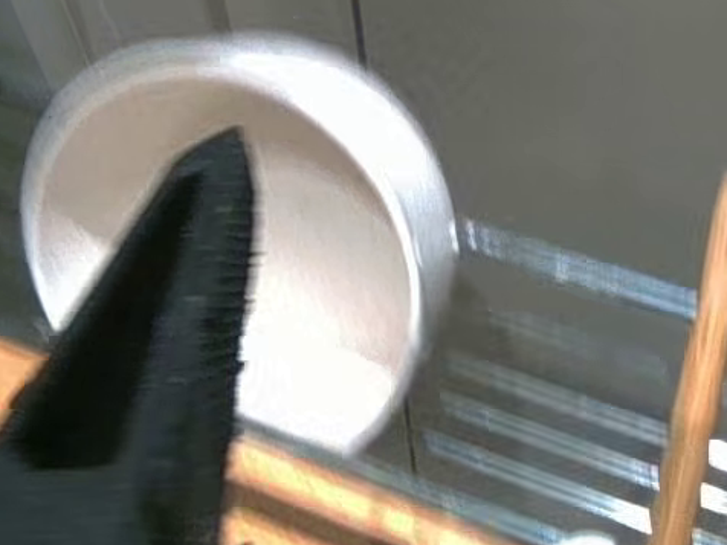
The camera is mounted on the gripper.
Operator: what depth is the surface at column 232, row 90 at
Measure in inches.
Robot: ~11.3 inches.
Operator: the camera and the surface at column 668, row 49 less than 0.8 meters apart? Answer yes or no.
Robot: Yes.
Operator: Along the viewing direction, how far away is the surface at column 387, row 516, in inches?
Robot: ~10.5 inches.
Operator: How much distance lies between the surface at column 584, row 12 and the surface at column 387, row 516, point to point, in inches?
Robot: ~7.4 inches.
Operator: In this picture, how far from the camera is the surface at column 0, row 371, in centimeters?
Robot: ~32.2 centimeters.
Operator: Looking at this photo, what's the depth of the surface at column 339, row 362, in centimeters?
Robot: ~33.0 centimeters.
